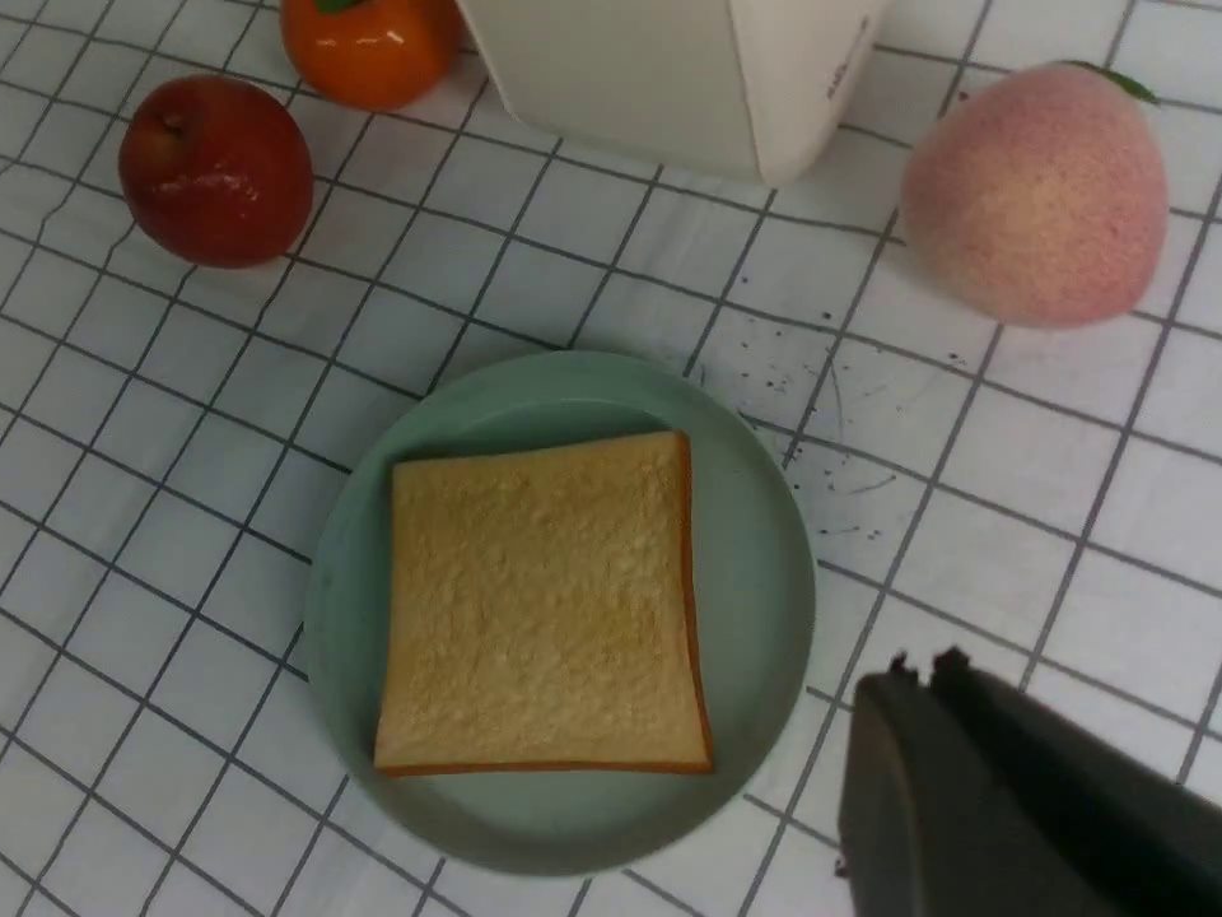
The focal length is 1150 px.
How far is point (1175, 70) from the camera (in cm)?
41.9
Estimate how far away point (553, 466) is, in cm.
40.9
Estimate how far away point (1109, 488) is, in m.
0.381
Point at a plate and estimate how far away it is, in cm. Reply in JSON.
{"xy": [575, 823], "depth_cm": 39.4}
